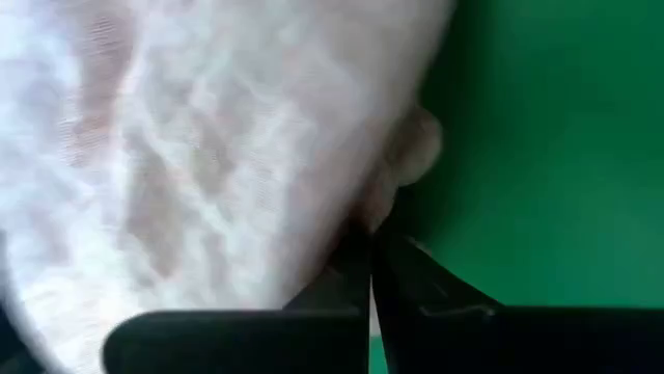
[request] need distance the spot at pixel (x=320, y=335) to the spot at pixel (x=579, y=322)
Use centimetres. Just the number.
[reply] 2.7
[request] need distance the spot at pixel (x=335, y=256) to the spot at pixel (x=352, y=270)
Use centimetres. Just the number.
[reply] 0.8
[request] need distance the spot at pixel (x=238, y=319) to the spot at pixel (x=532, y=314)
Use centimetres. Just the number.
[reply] 3.0
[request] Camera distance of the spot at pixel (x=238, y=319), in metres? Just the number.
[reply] 0.034
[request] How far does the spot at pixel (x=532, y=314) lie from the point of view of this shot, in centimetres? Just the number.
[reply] 3.5
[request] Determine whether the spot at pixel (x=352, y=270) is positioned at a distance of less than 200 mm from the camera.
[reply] Yes.
